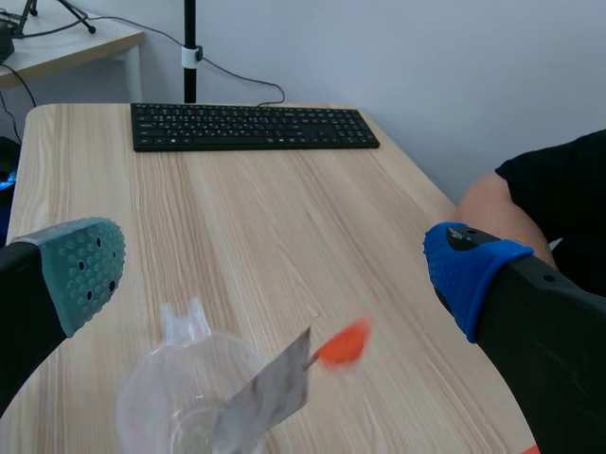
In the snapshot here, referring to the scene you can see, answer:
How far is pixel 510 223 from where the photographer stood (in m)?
0.479

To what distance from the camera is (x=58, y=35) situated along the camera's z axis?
74.2 cm

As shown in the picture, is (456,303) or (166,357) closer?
(456,303)

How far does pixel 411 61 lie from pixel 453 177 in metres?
0.260

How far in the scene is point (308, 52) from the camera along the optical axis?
76.0cm

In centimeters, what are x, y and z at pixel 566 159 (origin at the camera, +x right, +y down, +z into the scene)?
(32.2, -8.1, 45.6)

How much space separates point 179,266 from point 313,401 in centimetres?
19.8

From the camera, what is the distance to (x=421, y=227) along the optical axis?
1.783 feet

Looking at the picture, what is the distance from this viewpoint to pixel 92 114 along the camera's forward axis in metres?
0.575

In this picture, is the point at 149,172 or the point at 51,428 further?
the point at 149,172

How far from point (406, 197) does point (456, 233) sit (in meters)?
0.508

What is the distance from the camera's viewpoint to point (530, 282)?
7.5 centimetres

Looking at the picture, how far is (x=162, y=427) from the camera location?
0.281 metres

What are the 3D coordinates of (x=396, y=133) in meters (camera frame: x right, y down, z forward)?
(0.188, -0.193, 0.789)

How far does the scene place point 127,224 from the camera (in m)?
0.429

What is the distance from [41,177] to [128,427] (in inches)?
14.68

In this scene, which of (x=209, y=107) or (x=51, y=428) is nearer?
(x=51, y=428)

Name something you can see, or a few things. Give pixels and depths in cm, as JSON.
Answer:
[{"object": "grey strip", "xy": [270, 392], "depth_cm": 22.3}]
